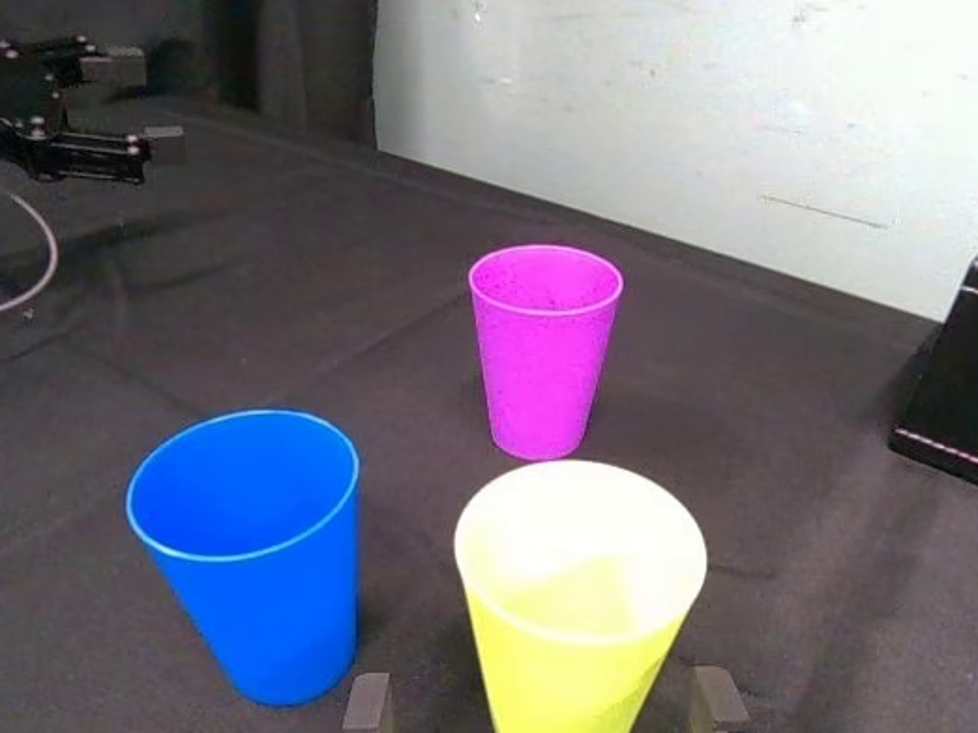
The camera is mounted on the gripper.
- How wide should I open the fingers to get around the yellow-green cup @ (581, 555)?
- Maybe 2.2 inches.
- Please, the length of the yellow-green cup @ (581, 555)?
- I make the yellow-green cup @ (581, 555) about 3.4 inches.
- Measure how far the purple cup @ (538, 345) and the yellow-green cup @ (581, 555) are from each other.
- ~3.9 inches
